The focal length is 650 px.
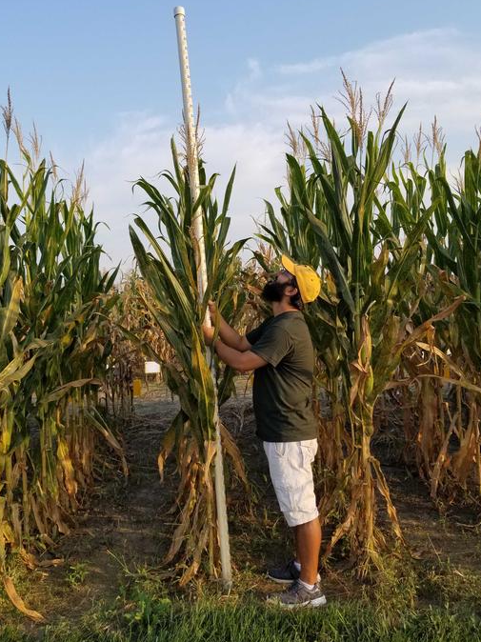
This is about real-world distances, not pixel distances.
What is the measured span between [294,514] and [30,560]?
1702 millimetres

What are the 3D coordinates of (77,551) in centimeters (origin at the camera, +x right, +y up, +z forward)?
(-108, -152, 432)

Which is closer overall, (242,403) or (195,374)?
(195,374)

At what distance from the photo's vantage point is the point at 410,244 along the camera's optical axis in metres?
3.91

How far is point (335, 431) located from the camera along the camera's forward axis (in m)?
4.46

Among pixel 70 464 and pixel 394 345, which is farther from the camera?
pixel 70 464

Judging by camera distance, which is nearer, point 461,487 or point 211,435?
point 211,435

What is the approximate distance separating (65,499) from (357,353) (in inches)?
92.4

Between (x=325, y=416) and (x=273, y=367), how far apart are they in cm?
156

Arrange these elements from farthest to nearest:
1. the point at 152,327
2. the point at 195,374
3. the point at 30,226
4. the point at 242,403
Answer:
the point at 152,327 → the point at 242,403 → the point at 30,226 → the point at 195,374

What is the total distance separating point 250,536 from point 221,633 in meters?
1.19

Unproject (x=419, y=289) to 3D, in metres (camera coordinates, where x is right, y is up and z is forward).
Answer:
(1.25, 0.22, 4.56)

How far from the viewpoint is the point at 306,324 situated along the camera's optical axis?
13.0ft

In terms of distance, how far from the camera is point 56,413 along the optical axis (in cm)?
453

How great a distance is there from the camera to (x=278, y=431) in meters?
3.80

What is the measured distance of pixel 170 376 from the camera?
13.0 feet

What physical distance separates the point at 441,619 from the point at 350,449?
113 cm

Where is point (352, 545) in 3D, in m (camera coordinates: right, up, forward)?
(0.69, -1.38, 4.06)

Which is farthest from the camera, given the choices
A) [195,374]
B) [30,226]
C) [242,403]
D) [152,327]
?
[152,327]

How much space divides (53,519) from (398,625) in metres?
2.33

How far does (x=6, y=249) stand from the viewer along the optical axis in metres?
3.85

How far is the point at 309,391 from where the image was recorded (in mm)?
3897

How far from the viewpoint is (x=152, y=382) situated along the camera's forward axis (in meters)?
9.91
